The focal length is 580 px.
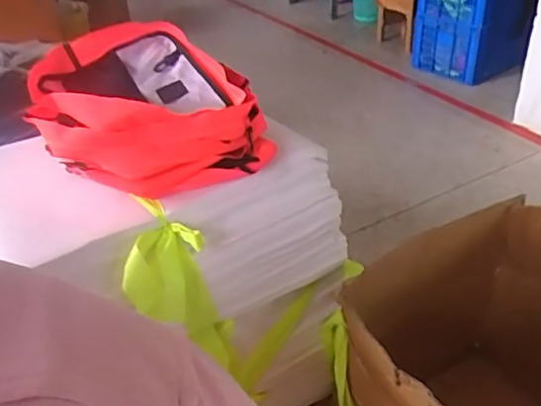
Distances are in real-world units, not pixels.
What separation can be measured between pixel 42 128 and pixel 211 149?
28.9 cm

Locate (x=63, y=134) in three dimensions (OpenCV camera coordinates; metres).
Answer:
(-0.323, -0.107, 0.899)

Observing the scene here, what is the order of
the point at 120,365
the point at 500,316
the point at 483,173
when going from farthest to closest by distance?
the point at 483,173
the point at 500,316
the point at 120,365

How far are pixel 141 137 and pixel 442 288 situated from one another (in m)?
1.009

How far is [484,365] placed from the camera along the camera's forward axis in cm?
170.0

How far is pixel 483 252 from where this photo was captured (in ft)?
4.829

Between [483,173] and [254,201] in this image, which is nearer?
[254,201]

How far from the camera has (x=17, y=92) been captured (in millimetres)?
1268

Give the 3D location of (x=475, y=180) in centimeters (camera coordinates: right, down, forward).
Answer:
(95.5, -10.6, 272.3)

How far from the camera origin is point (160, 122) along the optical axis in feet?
2.993

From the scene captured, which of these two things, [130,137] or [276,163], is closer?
[130,137]

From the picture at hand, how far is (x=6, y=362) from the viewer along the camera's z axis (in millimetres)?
150

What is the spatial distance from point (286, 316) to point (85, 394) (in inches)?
39.59

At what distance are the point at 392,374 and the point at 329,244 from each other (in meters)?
0.276

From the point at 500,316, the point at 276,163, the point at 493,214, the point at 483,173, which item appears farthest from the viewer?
the point at 483,173

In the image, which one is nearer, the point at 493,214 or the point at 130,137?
the point at 130,137

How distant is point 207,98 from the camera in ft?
3.543

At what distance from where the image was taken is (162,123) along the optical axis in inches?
35.98

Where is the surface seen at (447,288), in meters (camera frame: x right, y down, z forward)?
(0.478, 0.233, 1.571)

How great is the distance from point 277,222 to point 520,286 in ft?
2.671

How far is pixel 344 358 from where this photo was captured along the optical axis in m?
1.189

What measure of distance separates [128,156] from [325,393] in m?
0.724

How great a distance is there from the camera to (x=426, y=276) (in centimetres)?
154.3
